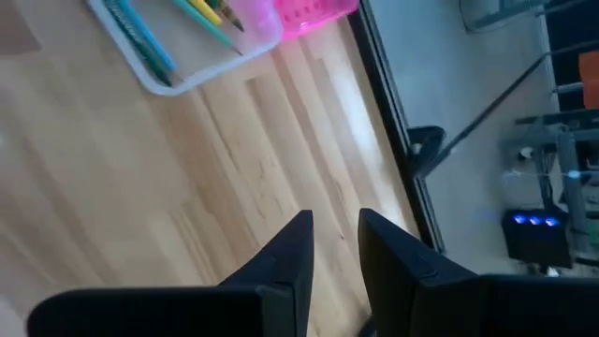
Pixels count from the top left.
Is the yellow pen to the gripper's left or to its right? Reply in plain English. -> I'm going with left.
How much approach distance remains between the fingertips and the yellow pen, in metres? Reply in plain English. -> About 0.200 metres, forward only.
